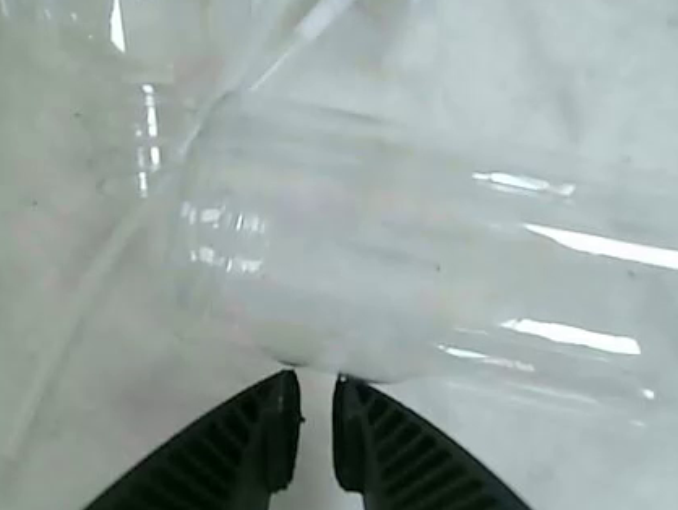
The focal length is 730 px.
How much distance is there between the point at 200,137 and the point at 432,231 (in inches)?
1.90

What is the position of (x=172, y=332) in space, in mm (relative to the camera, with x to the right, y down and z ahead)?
(-32, 15, 139)

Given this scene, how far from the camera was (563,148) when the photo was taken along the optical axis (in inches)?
5.55

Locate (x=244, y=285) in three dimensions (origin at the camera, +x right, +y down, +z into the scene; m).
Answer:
(-0.018, 0.006, 0.138)

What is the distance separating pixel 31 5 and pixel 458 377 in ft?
0.363

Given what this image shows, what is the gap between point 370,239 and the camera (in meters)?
0.138

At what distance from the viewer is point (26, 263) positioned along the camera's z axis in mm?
141

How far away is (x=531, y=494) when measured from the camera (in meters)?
0.133

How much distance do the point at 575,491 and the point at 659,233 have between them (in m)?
0.050

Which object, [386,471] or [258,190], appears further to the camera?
[258,190]

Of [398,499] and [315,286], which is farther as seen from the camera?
[315,286]

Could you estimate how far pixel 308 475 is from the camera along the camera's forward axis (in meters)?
0.135

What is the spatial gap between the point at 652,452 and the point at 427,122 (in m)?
0.075

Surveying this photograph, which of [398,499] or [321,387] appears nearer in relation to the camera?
[398,499]

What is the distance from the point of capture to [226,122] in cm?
14.3

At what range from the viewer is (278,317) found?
13.8cm

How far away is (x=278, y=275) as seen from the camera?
138 millimetres

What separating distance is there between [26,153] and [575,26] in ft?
0.358

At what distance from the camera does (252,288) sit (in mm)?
138

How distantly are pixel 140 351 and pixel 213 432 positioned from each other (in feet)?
0.103

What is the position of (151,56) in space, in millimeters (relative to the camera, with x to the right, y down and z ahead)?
(-37, -39, 145)
